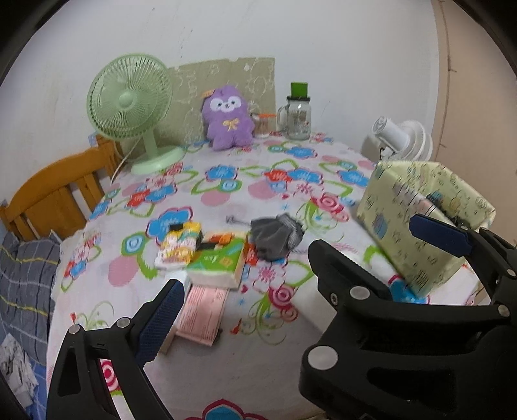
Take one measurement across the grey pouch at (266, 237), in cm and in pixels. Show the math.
Real size ≈ 5.4 cm
Endpoints: (265, 216), (268, 261)
Size in pixels = √((268 − 265)² + (261 − 216)²) = 45 px
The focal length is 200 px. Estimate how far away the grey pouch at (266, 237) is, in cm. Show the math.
Depth = focal length × real size / size in pixels = 200 × 5.4 / 45 = 24.0 cm
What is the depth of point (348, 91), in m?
0.628
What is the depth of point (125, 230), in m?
0.287
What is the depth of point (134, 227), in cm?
29.3
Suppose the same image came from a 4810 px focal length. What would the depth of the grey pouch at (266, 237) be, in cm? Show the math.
Depth = focal length × real size / size in pixels = 4810 × 5.4 / 45 = 577.2 cm
